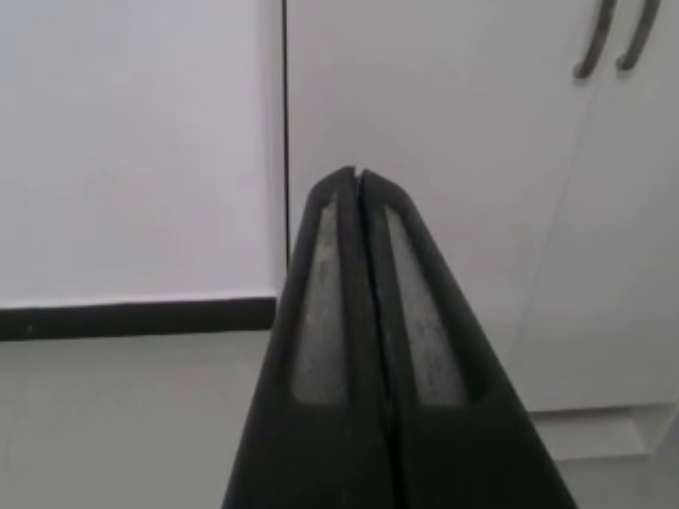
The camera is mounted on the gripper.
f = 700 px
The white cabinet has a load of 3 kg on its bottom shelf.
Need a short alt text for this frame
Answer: Closed black gripper facing a white cabinet
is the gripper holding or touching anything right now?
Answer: No, the jaws are closed and there's nothing in them.
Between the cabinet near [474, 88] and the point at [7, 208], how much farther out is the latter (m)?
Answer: 0.385 m
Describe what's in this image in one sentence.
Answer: A closed black gripper with grey inset pads points toward a white cabinet with curved metal handles, next to a pale wall with a dark baseboard and a light floor.
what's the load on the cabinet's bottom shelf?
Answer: The bottom shelf load is 3 kg.
